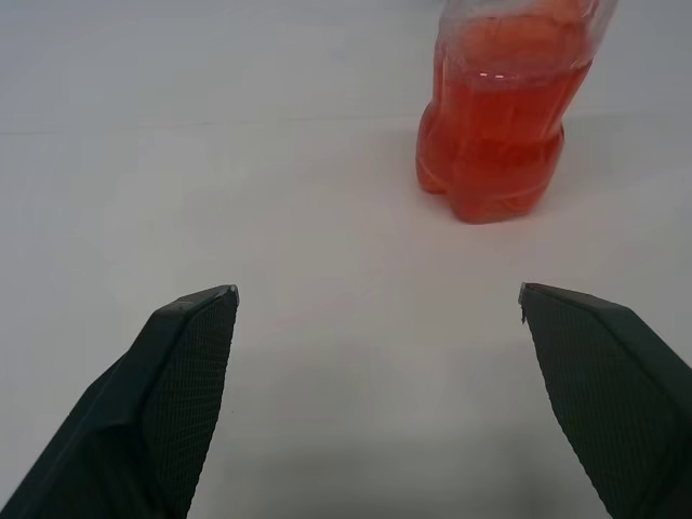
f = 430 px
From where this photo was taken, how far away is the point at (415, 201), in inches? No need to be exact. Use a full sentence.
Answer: Looking through the camera, the point at (415, 201) is about 8 inches away.
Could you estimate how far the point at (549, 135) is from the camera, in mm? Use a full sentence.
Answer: The depth of the point at (549, 135) is 163 millimeters.
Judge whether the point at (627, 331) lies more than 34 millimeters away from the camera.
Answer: Yes
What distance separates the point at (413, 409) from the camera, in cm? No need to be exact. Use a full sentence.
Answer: The camera is separated from the point at (413, 409) by 12 centimeters.
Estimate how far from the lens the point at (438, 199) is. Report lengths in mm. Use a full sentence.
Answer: The point at (438, 199) is at a depth of 203 millimeters.
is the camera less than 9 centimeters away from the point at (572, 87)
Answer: No
